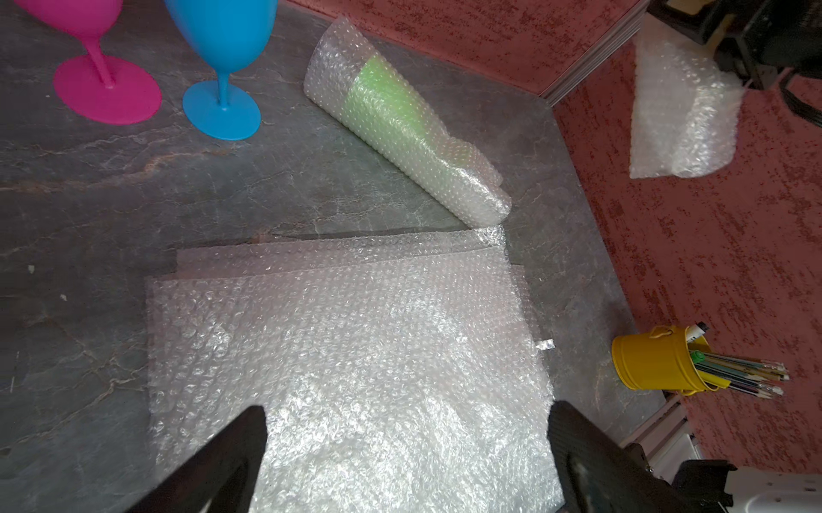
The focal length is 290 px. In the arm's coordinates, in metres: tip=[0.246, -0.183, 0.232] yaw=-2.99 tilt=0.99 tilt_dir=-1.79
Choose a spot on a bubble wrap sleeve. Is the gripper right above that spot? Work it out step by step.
Bubble wrap sleeve: pixel (355, 84)
Where the gripper would land: (298, 402)
Gap right in the picture ≈ 0.007 m
Gap up in the picture ≈ 0.319 m
Picture right, in the arm's axes = (cos(yaw), sin(yaw)) = (cos(-2.99), sin(-2.99)) = (-0.989, -0.151)
Picture up, in the arm's axes = (-sin(yaw), cos(yaw)) = (0.151, -0.989)
Move = gap right × picture right + gap up × picture up = 0.007 × (-0.989, -0.151) + 0.319 × (0.151, -0.989) = (0.041, -0.317) m
New position = tip + move = (0.246, -0.183) + (0.041, -0.317) = (0.287, -0.500) m
Length of the move = √(0.041² + (-0.317)²) = 0.320 m
Lined up (within 0.02 m)? 0.320 ≥ 0.02, so no
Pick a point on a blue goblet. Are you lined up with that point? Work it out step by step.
Blue goblet: pixel (224, 27)
Where the gripper would land: (298, 402)
Gap right in the picture ≈ -0.110 m
Gap up in the picture ≈ 0.243 m
Picture right, in the arm's axes = (cos(yaw), sin(yaw)) = (cos(-2.99), sin(-2.99)) = (-0.989, -0.151)
Picture up, in the arm's axes = (-sin(yaw), cos(yaw)) = (0.151, -0.989)
Move = gap right × picture right + gap up × picture up = -0.110 × (-0.989, -0.151) + 0.243 × (0.151, -0.989) = (0.145, -0.224) m
New position = tip + move = (0.246, -0.183) + (0.145, -0.224) = (0.391, -0.407) m
Length of the move = √(0.145² + (-0.224)²) = 0.267 m
Lined up (within 0.02 m)? 0.267 ≥ 0.02, so no
